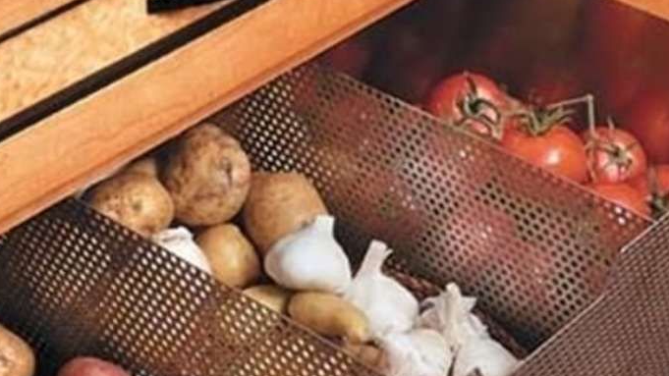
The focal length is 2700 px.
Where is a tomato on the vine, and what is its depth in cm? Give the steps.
Pixel: (470, 103)
Edge pixels: (429, 91), (504, 114)
Size in pixels = sqrt((504 - 429)^2 + (114 - 91)^2) = 78 px
True size: about 5.6 cm
Distance = focal length * true size / size in pixels = 2700 * 5.6 / 78 = 193.8 cm
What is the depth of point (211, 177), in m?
1.807
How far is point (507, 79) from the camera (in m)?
1.989
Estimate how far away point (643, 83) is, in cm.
191.4
